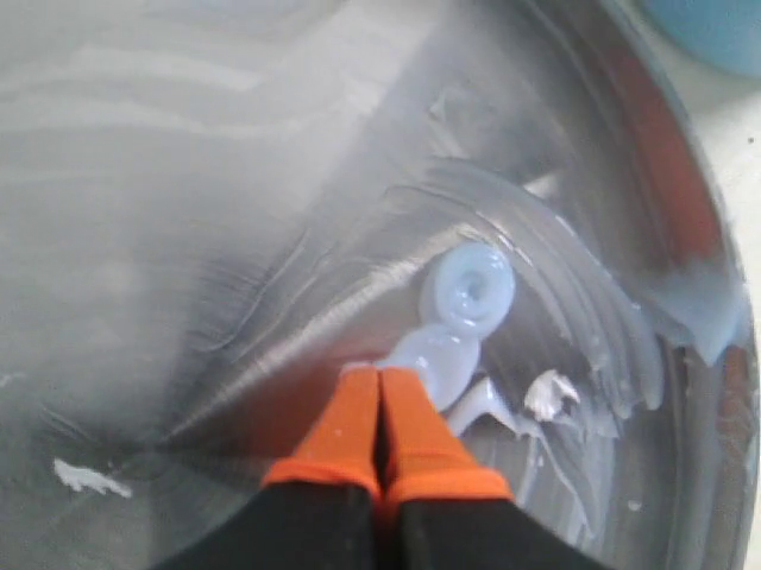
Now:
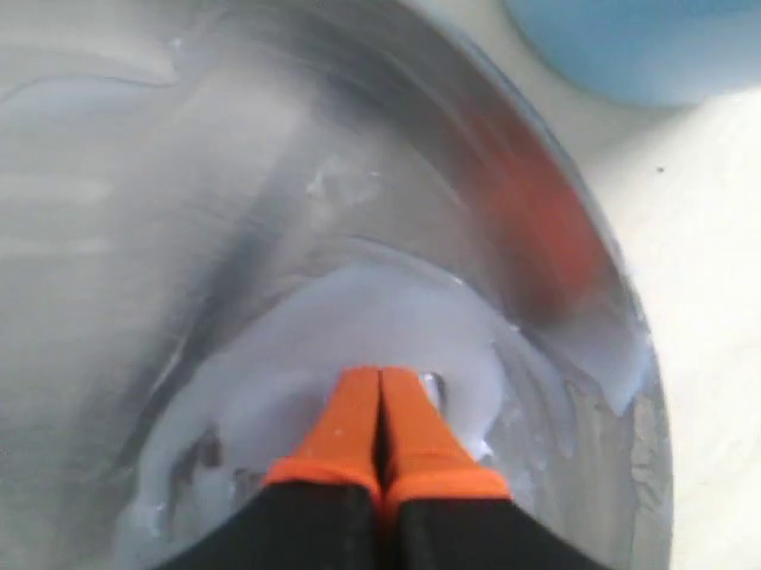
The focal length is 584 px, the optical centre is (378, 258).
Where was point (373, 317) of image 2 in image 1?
[480, 244]
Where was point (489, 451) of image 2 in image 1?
[575, 397]
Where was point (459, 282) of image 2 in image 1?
[562, 222]
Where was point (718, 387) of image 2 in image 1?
out of view
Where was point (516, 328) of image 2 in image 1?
[611, 275]
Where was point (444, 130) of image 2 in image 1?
[561, 71]
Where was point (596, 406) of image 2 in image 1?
[686, 357]
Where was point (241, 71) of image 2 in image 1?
out of view
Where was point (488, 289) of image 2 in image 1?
[588, 230]
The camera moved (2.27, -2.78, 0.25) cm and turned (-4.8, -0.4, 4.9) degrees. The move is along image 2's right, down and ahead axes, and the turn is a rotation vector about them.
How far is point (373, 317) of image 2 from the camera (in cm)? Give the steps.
In image 1: (480, 244)
Lens distortion: small
Without the rotation = (480, 244) rotated by (4.8, 0.4, -4.9) degrees = (481, 186)
Parallax in y = 186 - 317 = -131 px
Pixels from centre = 186 - 258 = -72 px
Depth = (focal length * move down - pixels from centre * move ahead) / parallax = (584 * (-2.78) - (-72) * 0.25) / (-131) = (-1623.52 - (-18)) / (-131) = -1605.52 / (-131) = 12.3 cm
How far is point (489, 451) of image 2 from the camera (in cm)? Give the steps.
In image 1: (575, 397)
Lens distortion: small
Without the rotation = (575, 397) rotated by (4.8, 0.4, -4.9) degrees = (586, 329)
Parallax in y = 329 - 451 = -122 px
Pixels from centre = 329 - 258 = 71 px
Depth = (focal length * move down - pixels from centre * move ahead) / parallax = (584 * (-2.78) - 71 * 0.25) / (-122) = (-1623.52 - 17.75) / (-122) = -1641.27 / (-122) = 13.5 cm
